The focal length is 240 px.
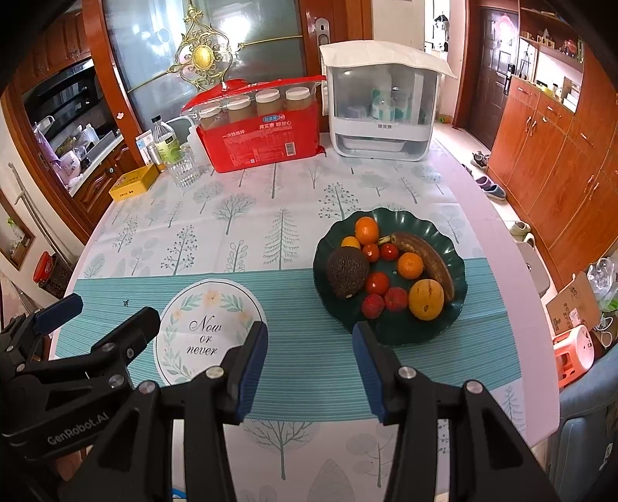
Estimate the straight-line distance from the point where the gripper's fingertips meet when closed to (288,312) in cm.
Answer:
21.2

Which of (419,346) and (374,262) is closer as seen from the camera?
(419,346)

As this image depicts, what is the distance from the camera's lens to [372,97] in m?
0.419

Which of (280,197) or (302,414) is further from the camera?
(280,197)

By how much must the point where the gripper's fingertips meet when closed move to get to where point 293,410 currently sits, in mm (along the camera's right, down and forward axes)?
(-21, 146, 129)

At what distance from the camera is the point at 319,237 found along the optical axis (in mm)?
411

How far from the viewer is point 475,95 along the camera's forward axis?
1785 millimetres

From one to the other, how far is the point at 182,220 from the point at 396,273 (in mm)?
459

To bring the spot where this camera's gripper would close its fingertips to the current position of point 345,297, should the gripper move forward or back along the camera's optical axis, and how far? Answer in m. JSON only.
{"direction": "forward", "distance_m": 0.183}

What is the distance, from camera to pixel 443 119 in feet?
7.706

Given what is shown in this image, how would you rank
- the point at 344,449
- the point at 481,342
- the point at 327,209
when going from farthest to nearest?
the point at 327,209 → the point at 481,342 → the point at 344,449

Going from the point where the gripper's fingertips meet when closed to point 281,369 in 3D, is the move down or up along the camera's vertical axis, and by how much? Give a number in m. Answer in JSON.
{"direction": "down", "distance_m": 0.102}

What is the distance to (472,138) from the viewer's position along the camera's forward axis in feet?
6.949

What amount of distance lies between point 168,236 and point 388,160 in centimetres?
55.8

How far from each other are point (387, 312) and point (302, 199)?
288mm

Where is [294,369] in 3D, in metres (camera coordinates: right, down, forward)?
(-0.021, 0.136, 0.290)

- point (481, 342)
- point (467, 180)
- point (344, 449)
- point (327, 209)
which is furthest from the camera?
point (467, 180)

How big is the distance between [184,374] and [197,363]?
3.0 cm

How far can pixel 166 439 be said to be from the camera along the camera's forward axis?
0.054m

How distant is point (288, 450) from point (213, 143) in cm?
61.5

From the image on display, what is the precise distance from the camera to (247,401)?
0.076 meters

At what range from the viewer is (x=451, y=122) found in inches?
92.02

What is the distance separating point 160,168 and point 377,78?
2.310ft

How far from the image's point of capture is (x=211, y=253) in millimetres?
413

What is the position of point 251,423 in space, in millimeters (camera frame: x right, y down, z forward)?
(-75, 205, 249)

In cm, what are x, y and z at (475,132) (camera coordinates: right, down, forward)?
(208.1, -167.9, 206.8)
